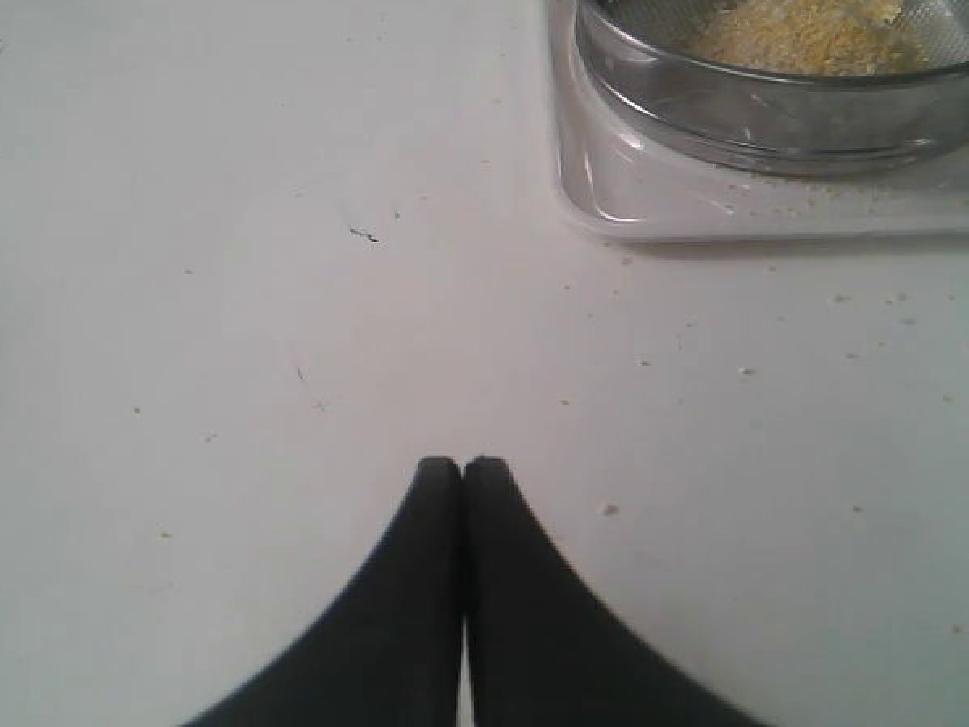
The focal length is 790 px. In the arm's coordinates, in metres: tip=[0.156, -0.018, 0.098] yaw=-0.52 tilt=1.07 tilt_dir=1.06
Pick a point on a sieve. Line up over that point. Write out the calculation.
Sieve: pixel (644, 2)
Going straight down, the gripper lands at: (462, 706)
Offset right in the image: about 0.096 m
Offset up in the image: about 0.331 m
Image right, in the arm's axes = (cos(yaw), sin(yaw)) = (cos(-0.52), sin(-0.52)) = (0.868, -0.497)
Image up, in the arm's axes = (-sin(yaw), cos(yaw)) = (0.497, 0.868)
Move = offset right * image right + offset up * image up = 0.096 * (0.868, -0.497) + 0.331 * (0.497, 0.868) = (0.248, 0.240) m
Target = tip + move = (0.156, -0.018) + (0.248, 0.240) = (0.404, 0.222) m
Length of the move = sqrt(0.248^2 + 0.240^2) = 0.345 m
Lined up before the move (within 0.02 m)? 0.345 >= 0.02, so no
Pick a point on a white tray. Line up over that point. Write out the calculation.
White tray: pixel (634, 191)
Going straight down, the gripper lands at: (462, 706)
Offset right in the image: about 0.071 m
Offset up in the image: about 0.189 m
Image right, in the arm's axes = (cos(yaw), sin(yaw)) = (cos(-0.52), sin(-0.52)) = (0.868, -0.497)
Image up, in the arm's axes = (-sin(yaw), cos(yaw)) = (0.497, 0.868)
Move = offset right * image right + offset up * image up = 0.071 * (0.868, -0.497) + 0.189 * (0.497, 0.868) = (0.156, 0.129) m
Target = tip + move = (0.156, -0.018) + (0.156, 0.129) = (0.312, 0.111) m
Length of the move = sqrt(0.156^2 + 0.129^2) = 0.202 m
Lined up before the move (within 0.02 m)? 0.202 >= 0.02, so no
